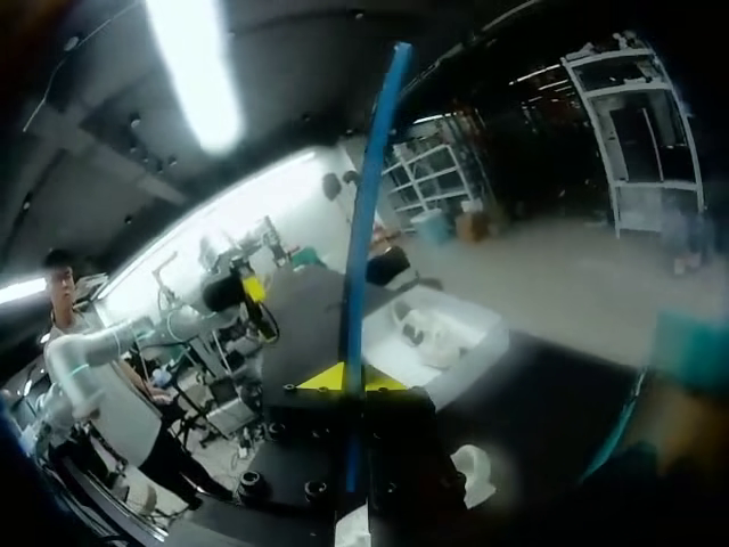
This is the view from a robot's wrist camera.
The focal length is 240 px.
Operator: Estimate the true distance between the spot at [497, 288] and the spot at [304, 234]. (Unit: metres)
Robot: 3.48
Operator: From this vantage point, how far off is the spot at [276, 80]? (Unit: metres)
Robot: 2.28
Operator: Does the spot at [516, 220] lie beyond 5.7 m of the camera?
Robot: No.
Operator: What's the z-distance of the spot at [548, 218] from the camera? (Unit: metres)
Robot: 2.47
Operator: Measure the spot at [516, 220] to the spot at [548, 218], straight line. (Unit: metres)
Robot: 0.56
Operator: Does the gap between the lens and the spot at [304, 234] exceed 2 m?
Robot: Yes.
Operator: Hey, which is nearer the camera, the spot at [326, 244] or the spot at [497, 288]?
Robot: spot at [497, 288]
